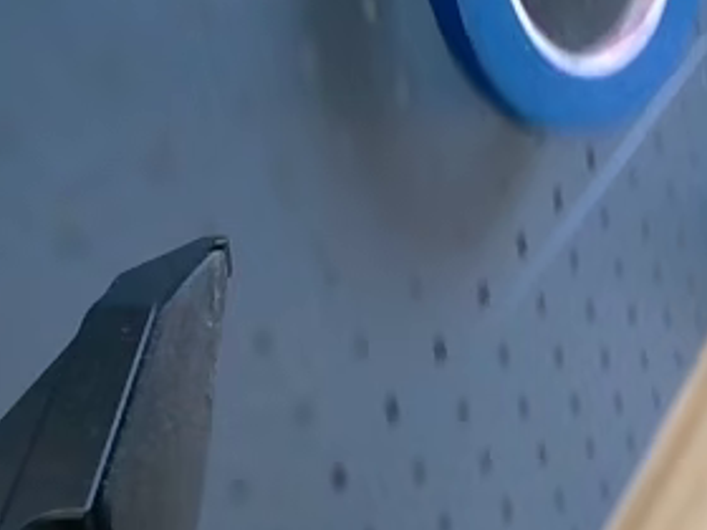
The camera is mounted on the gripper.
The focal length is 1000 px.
Pixel (x=362, y=453) is how far from the camera? about 25.8 cm
How long would a straight line from pixel (x=109, y=31) to pixel (x=377, y=324) be? about 10.1 cm
Is pixel (x=109, y=31) further back in the scene than pixel (x=526, y=107)? (yes/no) no
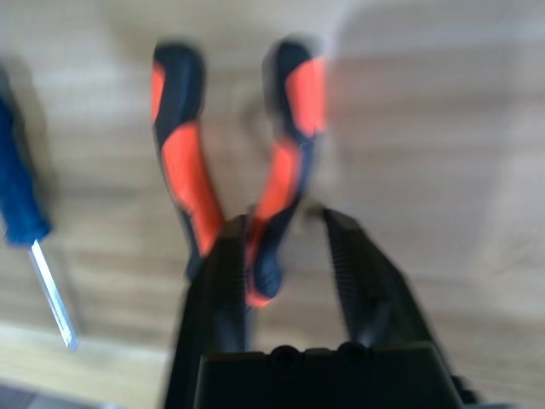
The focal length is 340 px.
Pixel (x=144, y=123) is how far from the camera? about 14.7 cm
How long would a straight line from the slim blue-handled screwdriver @ (x=26, y=221) to pixel (x=144, y=123) be? about 8.7 cm
Is pixel (x=180, y=87) further back in the scene than the slim blue-handled screwdriver @ (x=26, y=221)? (yes/no) no
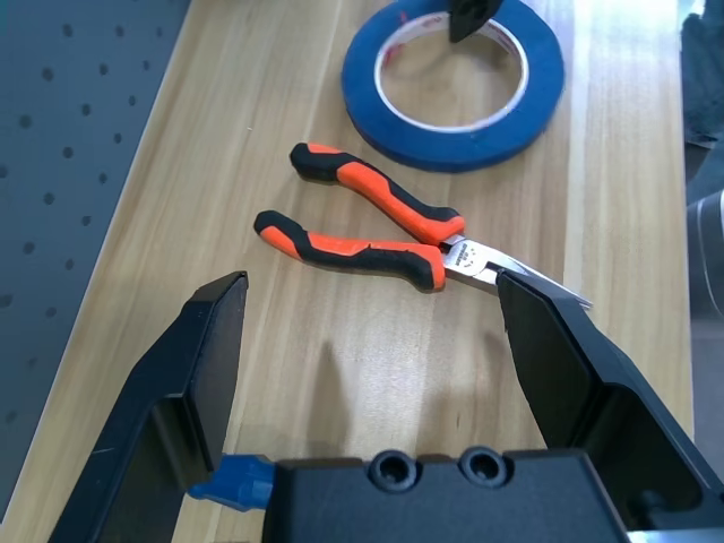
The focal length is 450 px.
The pliers @ (x=391, y=258) is how far from the camera? about 21.4 cm
How long would a straight line from pixel (x=412, y=227) to the pliers @ (x=391, y=258) be? about 2.0 cm
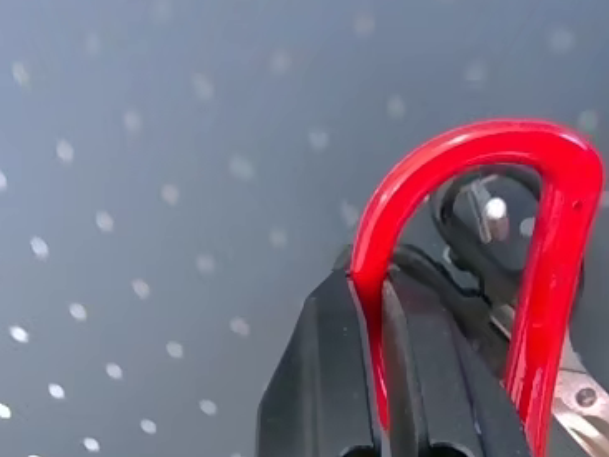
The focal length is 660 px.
The scissors @ (x=488, y=138) is how far from the camera? about 12.3 cm
How long would a straight line from the scissors @ (x=488, y=138) to pixel (x=131, y=29) be? about 16.0 cm
